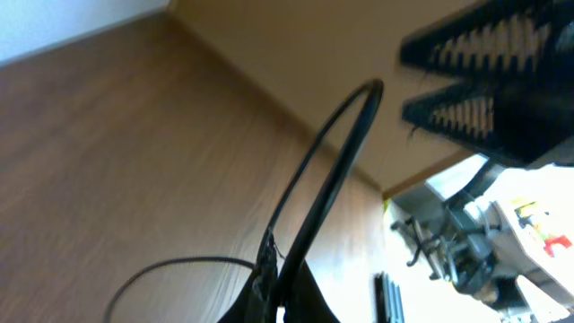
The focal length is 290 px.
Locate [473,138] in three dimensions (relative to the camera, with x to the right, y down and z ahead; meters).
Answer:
(0.120, -0.015, 0.186)

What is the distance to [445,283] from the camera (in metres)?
2.772

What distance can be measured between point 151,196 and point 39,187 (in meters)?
0.124

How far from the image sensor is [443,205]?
7.963 ft

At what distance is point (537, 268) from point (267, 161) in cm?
305.5

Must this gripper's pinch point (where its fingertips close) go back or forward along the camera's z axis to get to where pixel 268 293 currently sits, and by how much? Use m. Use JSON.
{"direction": "back", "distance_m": 0.029}

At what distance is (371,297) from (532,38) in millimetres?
587

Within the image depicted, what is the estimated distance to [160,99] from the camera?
0.534 meters

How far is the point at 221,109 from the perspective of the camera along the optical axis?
638 mm

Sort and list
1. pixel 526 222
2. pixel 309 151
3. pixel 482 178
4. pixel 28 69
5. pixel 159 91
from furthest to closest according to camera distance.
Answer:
1. pixel 526 222
2. pixel 482 178
3. pixel 309 151
4. pixel 159 91
5. pixel 28 69

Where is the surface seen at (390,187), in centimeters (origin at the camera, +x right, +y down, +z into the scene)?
(32.8, 7.9, 92.8)

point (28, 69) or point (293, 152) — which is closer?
point (28, 69)

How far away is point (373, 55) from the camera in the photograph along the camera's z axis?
71.0cm

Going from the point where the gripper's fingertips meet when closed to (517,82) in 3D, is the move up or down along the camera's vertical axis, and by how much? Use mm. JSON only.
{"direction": "up", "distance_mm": 66}

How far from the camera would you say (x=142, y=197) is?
1.323 ft

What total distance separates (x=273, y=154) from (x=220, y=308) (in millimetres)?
355

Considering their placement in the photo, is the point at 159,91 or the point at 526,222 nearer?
the point at 159,91

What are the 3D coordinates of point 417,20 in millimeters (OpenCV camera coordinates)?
(290, -317, 646)

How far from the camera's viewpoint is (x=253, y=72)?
0.802 meters

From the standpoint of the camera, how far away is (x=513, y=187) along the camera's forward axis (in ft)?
8.260

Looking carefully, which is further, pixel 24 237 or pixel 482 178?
pixel 482 178

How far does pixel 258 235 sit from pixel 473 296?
3.311m

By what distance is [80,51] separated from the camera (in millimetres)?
478

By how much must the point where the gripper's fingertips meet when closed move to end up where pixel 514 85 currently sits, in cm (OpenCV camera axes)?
(9.5, -6.5, 2.4)

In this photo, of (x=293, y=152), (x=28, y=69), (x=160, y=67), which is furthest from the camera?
(x=293, y=152)

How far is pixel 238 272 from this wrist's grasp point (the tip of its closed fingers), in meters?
0.369

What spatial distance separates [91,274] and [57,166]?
0.142 meters
